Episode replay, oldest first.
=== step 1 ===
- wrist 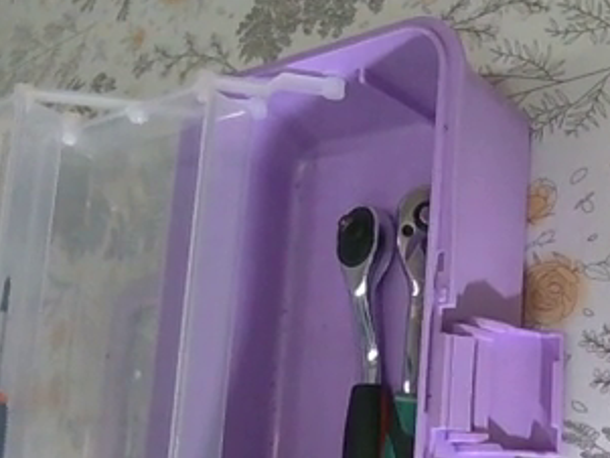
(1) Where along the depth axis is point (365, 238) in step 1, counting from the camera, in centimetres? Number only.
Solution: 36.0
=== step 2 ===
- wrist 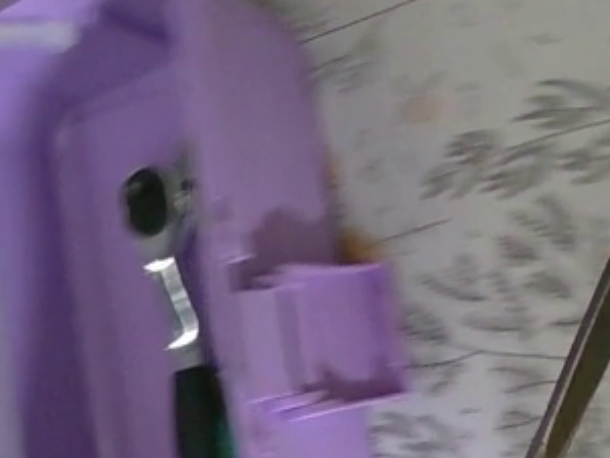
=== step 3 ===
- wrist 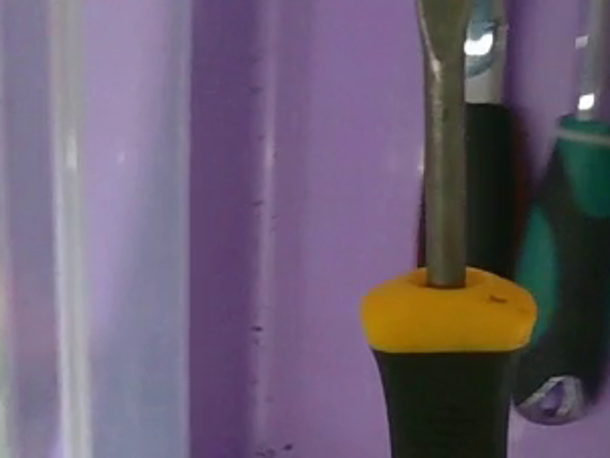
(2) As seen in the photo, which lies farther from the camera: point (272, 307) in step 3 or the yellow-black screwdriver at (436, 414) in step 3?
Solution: point (272, 307) in step 3
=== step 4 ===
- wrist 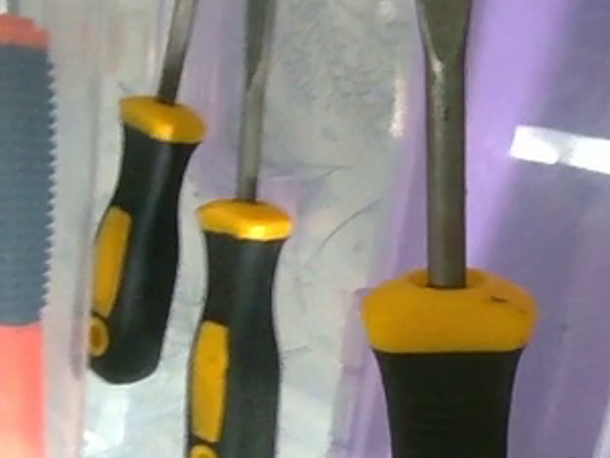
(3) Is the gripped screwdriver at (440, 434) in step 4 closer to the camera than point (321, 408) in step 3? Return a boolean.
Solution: True
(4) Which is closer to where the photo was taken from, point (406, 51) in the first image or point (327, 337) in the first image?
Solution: point (406, 51) in the first image
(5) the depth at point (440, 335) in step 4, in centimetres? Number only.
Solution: 7.9
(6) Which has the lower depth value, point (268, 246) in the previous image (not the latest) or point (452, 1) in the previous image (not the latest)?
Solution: point (452, 1) in the previous image (not the latest)
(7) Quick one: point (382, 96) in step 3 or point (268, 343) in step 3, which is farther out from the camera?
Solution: point (268, 343) in step 3
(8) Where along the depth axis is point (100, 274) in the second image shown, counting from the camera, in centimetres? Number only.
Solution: 36.5
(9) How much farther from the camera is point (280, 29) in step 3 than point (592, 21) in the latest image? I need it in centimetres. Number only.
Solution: 3.3
